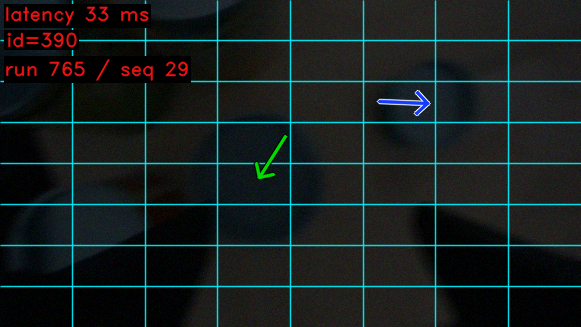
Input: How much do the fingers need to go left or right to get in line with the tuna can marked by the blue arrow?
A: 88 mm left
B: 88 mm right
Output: B
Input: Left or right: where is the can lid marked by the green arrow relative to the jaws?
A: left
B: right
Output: A
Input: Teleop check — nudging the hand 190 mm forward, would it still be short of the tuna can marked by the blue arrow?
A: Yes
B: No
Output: B
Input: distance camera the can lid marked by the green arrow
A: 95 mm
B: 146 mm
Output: B
